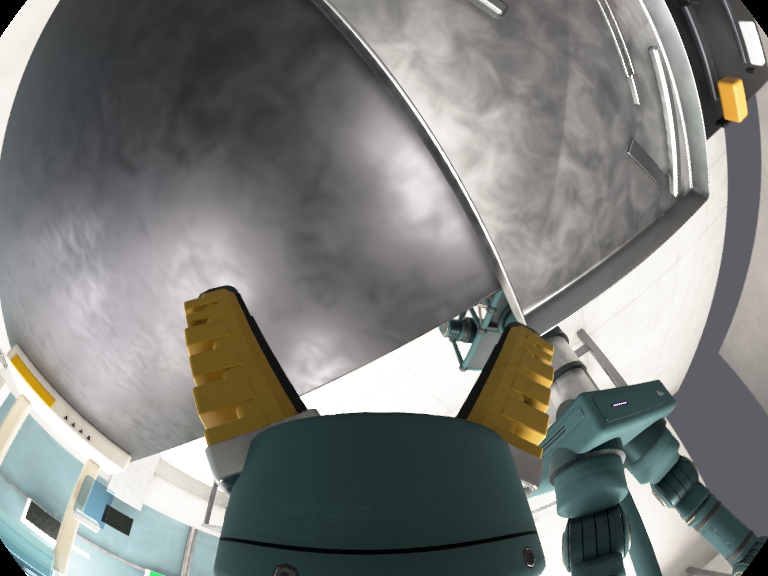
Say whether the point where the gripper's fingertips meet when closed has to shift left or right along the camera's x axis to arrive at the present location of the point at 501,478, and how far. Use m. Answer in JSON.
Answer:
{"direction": "right", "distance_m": 0.024}

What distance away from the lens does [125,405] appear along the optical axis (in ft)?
1.788

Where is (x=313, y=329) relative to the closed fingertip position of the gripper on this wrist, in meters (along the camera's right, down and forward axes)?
(-0.103, 0.043, 0.292)

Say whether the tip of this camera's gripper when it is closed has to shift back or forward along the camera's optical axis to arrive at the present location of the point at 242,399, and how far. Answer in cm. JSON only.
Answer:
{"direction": "back", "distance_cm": 6.0}

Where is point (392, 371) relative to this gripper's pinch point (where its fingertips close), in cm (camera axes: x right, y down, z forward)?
(5.7, 50.2, 155.9)

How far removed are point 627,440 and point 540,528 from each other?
480.1 centimetres

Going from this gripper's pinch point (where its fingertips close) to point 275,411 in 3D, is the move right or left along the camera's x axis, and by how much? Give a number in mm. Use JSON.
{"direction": "left", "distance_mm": 21}

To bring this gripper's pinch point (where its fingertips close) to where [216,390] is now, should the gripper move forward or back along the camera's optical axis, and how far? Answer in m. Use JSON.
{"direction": "back", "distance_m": 0.060}

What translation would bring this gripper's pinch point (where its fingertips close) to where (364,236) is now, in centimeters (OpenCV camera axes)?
(-2.0, -8.4, 22.3)

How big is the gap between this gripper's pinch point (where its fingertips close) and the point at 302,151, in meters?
0.257

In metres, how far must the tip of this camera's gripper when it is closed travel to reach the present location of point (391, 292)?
0.267

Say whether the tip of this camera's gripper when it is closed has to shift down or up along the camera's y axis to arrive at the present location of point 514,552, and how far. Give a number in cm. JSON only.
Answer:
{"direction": "down", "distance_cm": 1.8}

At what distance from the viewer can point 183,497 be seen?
2.624 m

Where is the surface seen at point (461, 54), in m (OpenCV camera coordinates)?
(0.086, -0.260, 0.222)

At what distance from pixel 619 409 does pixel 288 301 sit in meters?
0.608

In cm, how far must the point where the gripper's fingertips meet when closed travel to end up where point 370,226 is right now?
23.7

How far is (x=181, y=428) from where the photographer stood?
1.909 ft

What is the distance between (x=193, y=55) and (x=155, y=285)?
355 mm

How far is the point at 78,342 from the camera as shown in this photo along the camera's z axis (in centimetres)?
41.3

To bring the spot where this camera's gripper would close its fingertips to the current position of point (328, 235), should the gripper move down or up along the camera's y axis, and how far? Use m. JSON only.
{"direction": "up", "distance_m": 0.086}
